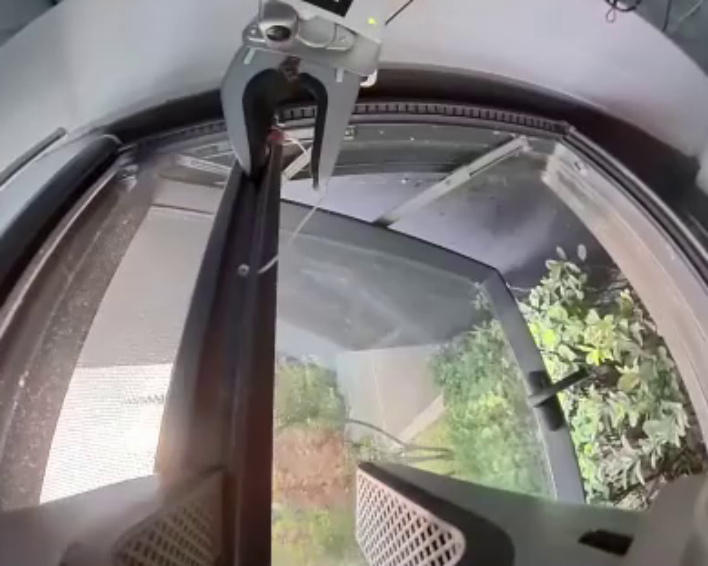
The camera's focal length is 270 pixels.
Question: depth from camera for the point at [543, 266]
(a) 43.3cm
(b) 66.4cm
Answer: b

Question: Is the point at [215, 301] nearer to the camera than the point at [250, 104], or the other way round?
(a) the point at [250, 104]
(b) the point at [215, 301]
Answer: b

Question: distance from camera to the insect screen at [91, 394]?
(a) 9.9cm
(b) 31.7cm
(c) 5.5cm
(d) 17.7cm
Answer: d

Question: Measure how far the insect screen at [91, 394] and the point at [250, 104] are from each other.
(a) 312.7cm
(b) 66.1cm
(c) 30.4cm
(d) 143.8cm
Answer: c

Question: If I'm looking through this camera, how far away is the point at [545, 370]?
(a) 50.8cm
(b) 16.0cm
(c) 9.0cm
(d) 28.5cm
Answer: a

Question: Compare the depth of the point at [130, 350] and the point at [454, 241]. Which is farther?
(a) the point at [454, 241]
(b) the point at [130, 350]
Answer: a

